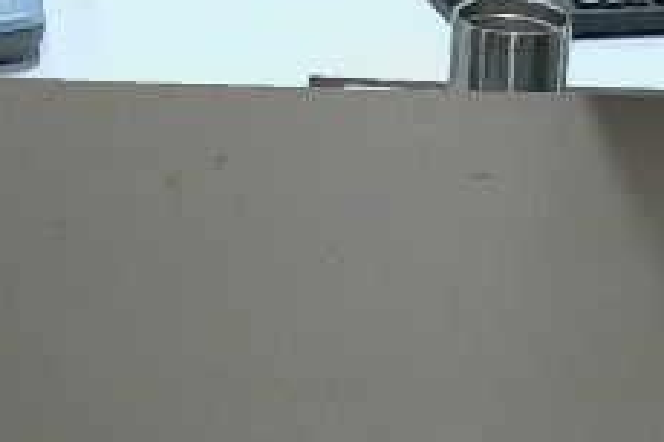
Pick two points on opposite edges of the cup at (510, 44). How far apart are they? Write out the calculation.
True size ~ 5.4 cm
Edge pixels: (451, 44), (567, 44)
Size in the image = 567 - 451 = 116 px
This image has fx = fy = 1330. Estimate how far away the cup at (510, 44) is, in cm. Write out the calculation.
Distance from the camera = focal length * true size / size in the image = 1330 * 5.4 / 116 = 61.9 cm
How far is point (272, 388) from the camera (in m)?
0.38
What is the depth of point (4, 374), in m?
0.38
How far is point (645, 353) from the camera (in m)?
0.41
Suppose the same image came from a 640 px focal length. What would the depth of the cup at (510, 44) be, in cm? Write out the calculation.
Distance from the camera = focal length * true size / size in the image = 640 * 5.4 / 116 = 29.8 cm
